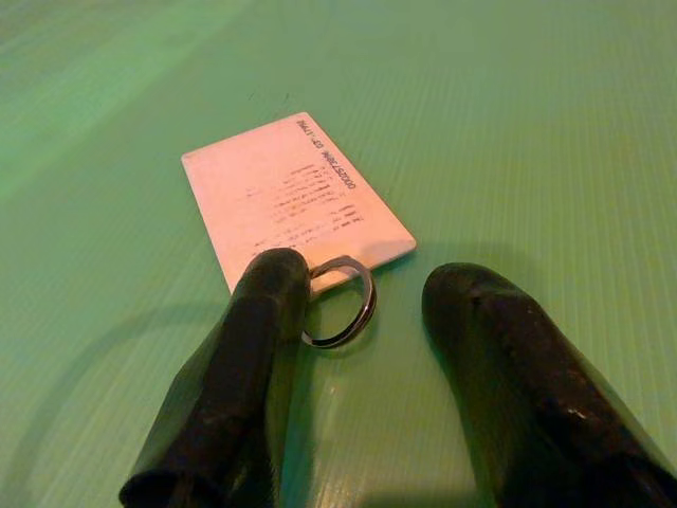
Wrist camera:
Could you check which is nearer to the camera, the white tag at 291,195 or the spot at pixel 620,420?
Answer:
spot at pixel 620,420
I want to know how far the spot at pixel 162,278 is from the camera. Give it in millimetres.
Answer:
133
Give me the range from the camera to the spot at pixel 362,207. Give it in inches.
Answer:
5.0
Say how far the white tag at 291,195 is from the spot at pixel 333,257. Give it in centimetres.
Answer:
2.9
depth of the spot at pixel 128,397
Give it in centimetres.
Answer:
11.2
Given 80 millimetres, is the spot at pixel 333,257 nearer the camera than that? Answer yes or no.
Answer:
No.
